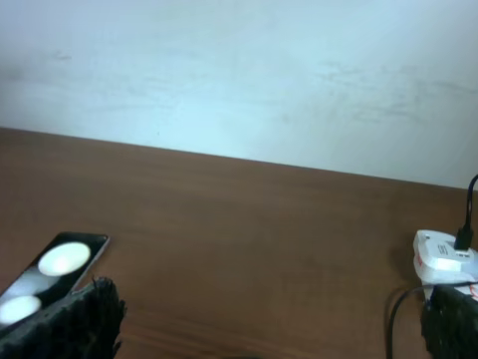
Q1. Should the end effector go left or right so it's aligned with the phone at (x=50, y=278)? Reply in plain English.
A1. I'd say left.

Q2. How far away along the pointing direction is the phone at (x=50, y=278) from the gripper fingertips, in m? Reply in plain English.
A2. That'd be 0.221 m.

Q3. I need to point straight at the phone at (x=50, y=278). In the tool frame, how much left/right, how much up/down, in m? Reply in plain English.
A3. The gripper should go 0.268 m to the left and 0.194 m down.

